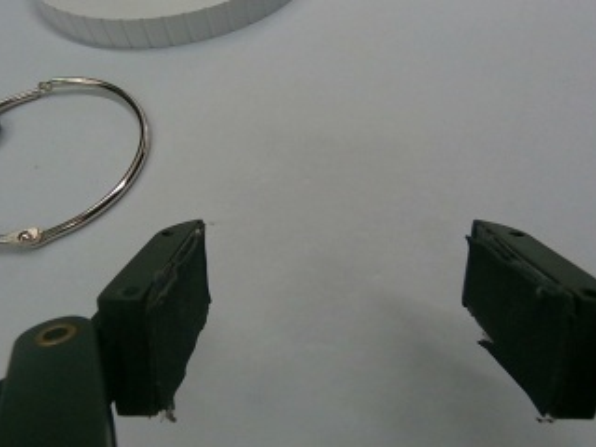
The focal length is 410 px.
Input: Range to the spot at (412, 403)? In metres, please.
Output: The camera is 0.11 metres from the spot at (412, 403).
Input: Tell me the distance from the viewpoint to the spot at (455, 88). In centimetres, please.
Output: Around 17 centimetres.
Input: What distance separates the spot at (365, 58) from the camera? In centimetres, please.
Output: About 19 centimetres from the camera.
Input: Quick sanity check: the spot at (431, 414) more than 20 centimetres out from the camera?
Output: no
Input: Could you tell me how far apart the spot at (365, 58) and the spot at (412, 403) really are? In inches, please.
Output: Roughly 6 inches in a straight line.
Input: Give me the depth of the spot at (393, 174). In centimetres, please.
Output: I'd say 15 centimetres.
